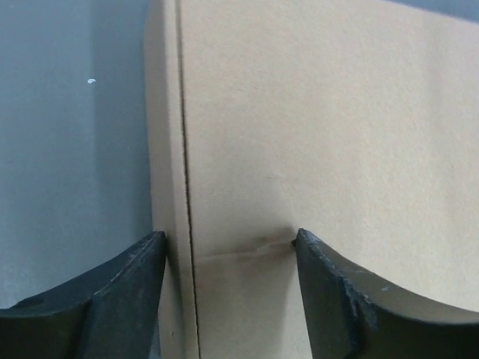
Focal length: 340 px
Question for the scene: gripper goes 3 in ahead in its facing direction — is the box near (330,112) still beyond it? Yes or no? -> no
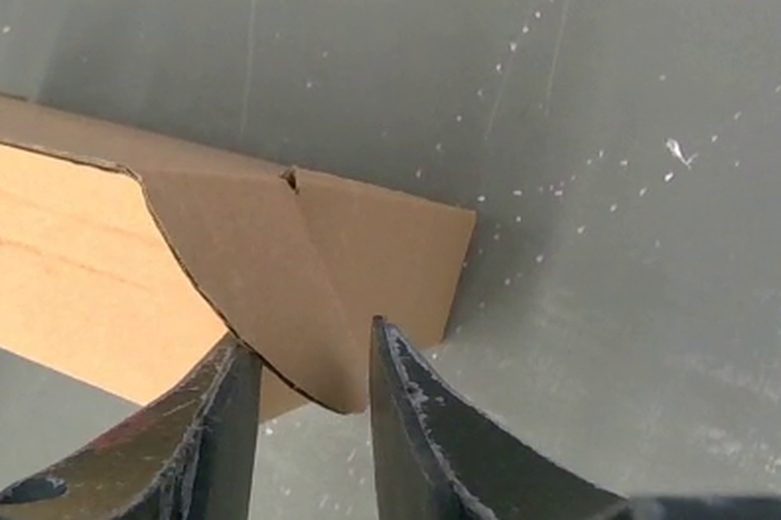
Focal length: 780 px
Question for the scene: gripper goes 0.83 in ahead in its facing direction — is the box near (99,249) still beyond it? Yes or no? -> yes
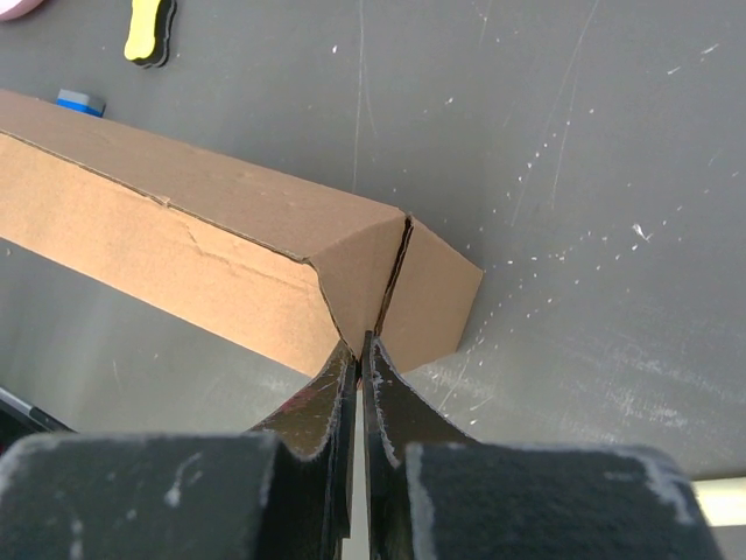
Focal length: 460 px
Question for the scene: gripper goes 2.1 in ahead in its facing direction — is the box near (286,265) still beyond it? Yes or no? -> no
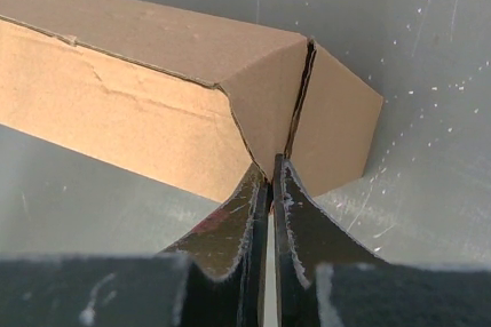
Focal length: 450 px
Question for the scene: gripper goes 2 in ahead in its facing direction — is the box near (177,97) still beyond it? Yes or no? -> no
